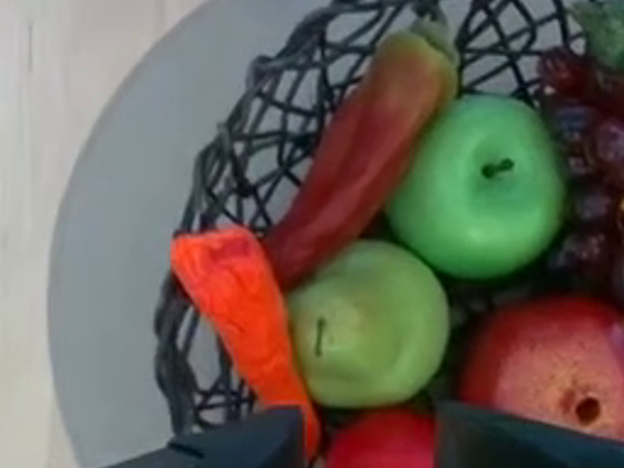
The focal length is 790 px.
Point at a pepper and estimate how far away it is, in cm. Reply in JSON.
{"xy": [361, 162], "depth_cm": 29.9}
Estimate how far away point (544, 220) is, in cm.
31.5
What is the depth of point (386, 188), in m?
0.30
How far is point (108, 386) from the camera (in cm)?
37.7
